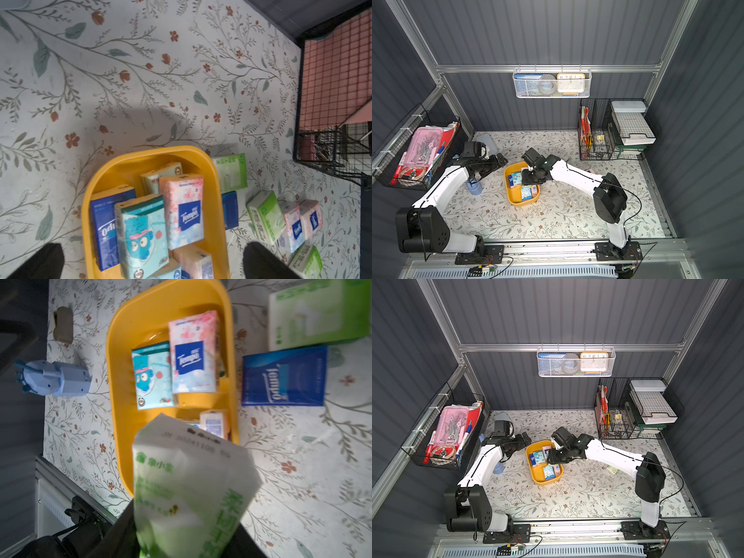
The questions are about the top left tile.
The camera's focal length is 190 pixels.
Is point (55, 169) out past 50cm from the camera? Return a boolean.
false
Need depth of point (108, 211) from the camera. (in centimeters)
Maybe 19.2cm.
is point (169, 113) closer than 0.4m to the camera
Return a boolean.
true
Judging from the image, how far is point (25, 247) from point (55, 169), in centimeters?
It's about 7.8cm.
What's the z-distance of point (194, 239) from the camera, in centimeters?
Close to 23.0cm.
